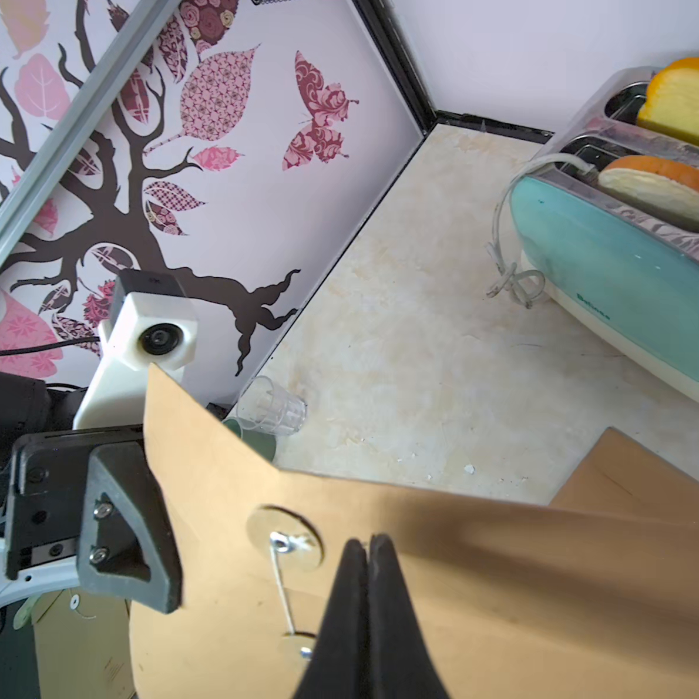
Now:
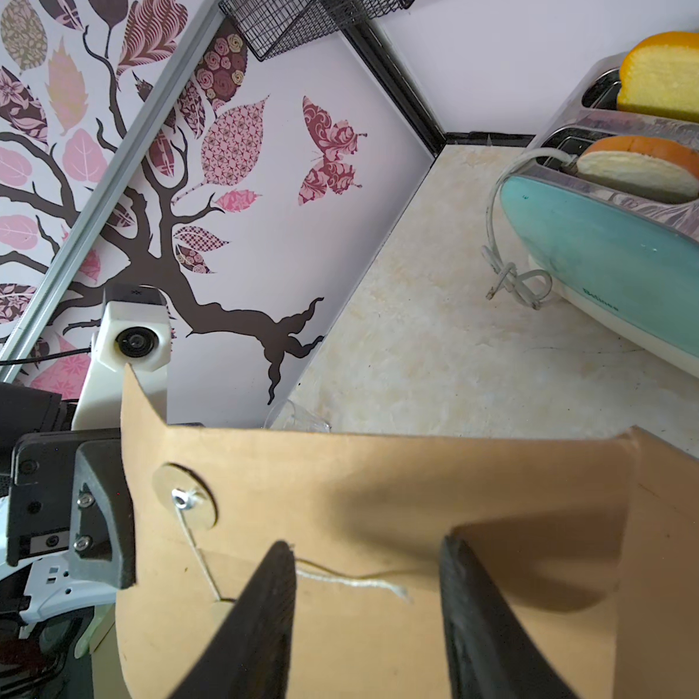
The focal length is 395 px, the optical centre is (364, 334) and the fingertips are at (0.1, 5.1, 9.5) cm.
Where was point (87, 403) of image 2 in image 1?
[96, 400]
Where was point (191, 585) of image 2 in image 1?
[262, 617]
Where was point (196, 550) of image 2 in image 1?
[282, 588]
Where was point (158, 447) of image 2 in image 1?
[256, 486]
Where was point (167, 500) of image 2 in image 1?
[262, 541]
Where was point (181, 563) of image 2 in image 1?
[256, 597]
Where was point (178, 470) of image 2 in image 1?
[284, 514]
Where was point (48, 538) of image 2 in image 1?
[51, 547]
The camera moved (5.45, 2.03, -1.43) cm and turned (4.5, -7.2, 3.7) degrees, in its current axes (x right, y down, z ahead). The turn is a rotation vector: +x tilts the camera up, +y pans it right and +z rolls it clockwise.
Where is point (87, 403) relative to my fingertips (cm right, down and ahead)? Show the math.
Match in image 1: (96, 400)
Lens distortion: small
Without the rotation = (96, 400) rotated by (-4.5, 7.2, -3.7) degrees = (165, 441)
Shift in x = 165 − 87 = 78 px
Pixels from centre = 165 − 364 = -199 px
Depth = (focal length × move right − pixels from centre × move ahead) / shift = (395 × 5.45 − (-199) × (-1.43)) / 78 = (2152.75 − 284.57) / 78 = 1868.18 / 78 = 24.0 cm
Right of the camera ≈ -16.8 cm
Down from the camera ≈ 3.9 cm
From the fingertips = (right, down, depth) − fingertips = (-16.8, 3.9, 24.0) − (0.1, 5.1, 9.5) = (-16.9, -1.2, 14.5) cm
Would closing now pinch that exact spot? no
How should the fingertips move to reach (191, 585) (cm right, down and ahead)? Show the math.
Match in image 1: (262, 617)
Lens distortion: small
Without the rotation = (262, 617) rotated by (-4.5, 7.2, -3.7) degrees = (329, 665)
Shift in x = 329 − 191 = 138 px
Pixels from centre = 329 − 364 = -35 px
Depth = (focal length × move right − pixels from centre × move ahead) / shift = (395 × 5.45 − (-35) × (-1.43)) / 138 = (2152.75 − 50.05) / 138 = 2102.7 / 138 = 15.2 cm
Right of the camera ≈ -6.6 cm
Down from the camera ≈ 9.0 cm
From the fingertips = (right, down, depth) − fingertips = (-6.6, 9.0, 15.2) − (0.1, 5.1, 9.5) = (-6.7, 3.9, 5.7) cm
Would closing now pinch that exact spot? no
